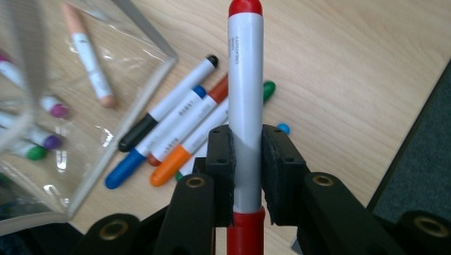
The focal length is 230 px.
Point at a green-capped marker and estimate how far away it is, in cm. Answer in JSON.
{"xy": [36, 153], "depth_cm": 23.4}
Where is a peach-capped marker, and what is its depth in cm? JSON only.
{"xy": [82, 44], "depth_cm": 24.5}
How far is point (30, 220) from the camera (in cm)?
18.7
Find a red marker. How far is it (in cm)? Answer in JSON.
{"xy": [245, 233], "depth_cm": 10.2}
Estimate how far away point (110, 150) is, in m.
0.24
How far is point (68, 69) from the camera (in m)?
0.26
